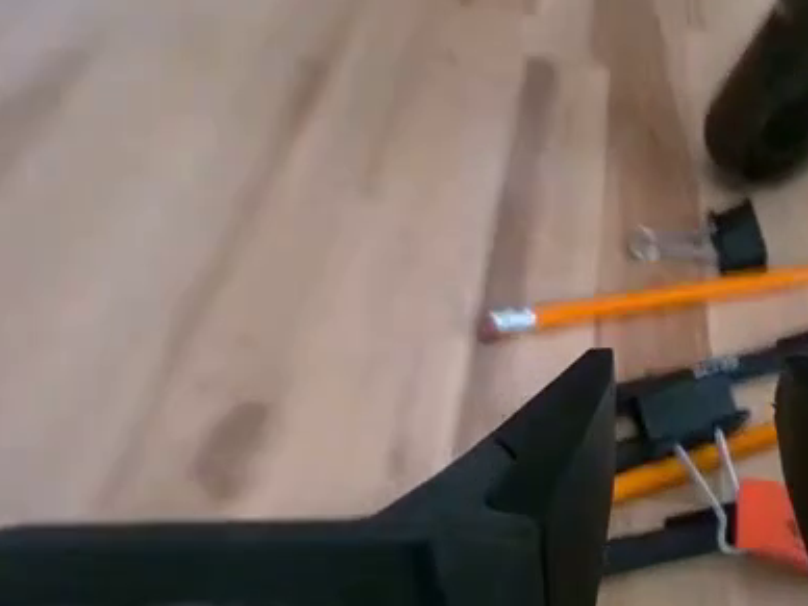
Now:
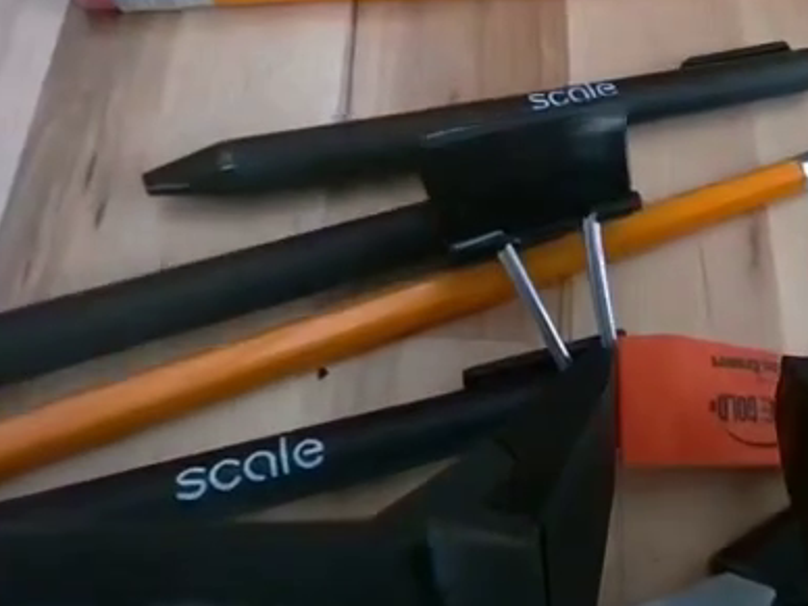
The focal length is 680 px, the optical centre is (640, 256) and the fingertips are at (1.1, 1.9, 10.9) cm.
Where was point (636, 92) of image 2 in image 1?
[749, 362]
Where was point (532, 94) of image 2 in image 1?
[692, 367]
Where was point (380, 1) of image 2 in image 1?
[608, 318]
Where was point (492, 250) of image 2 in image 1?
[671, 450]
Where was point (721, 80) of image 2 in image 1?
[798, 349]
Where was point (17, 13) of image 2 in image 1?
[451, 338]
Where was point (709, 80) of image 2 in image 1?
[790, 349]
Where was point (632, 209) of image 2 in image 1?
[739, 425]
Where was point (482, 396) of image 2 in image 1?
[673, 534]
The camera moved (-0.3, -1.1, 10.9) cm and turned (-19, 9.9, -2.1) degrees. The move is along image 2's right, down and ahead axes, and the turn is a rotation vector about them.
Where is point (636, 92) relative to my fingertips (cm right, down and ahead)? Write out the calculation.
Match in image 1: (749, 362)
Lens distortion: small
Without the rotation = (749, 362) rotated by (19, -9.9, 2.1) degrees = (630, 136)
Shift in y = 136 - 92 = 44 px
Pixels from centre = 136 - 256 = -120 px
Depth = (focal length · move down - pixels from centre · move ahead) / shift = (680 · (-1.1) - (-120) · 10.9) / 44 = (-748 - (-1308)) / 44 = 560 / 44 = 12.7 cm
Right of the camera = (x - centre x) · depth / focal length = (636 - 640) · 12.7 / 680 = -0.1 cm
Down from the camera = (y - centre y) · depth / focal length = (92 - 256) · 12.7 / 680 = -3.1 cm
Offset = (right, down, depth) - fingertips = (-0.1, -3.1, 12.7) - (1.1, 1.9, 10.9) = (-1.2, -5.0, 1.8) cm
Between the fingers? no
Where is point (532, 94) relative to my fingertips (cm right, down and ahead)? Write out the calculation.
Match in image 1: (692, 367)
Lens distortion: small
Without the rotation = (692, 367) rotated by (19, -9.9, 2.1) degrees = (573, 139)
Shift in y = 139 - 94 = 45 px
Pixels from centre = 139 - 256 = -117 px
Depth = (focal length · move down - pixels from centre · move ahead) / shift = (680 · (-1.1) - (-117) · 10.9) / 45 = (-748 - (-1275.3)) / 45 = 527.3 / 45 = 11.7 cm
Right of the camera = (x - centre x) · depth / focal length = (532 - 640) · 11.7 / 680 = -1.9 cm
Down from the camera = (y - centre y) · depth / focal length = (94 - 256) · 11.7 / 680 = -2.8 cm
Offset = (right, down, depth) - fingertips = (-1.9, -2.8, 11.7) - (1.1, 1.9, 10.9) = (-3.0, -4.7, 0.8) cm
Between the fingers? no
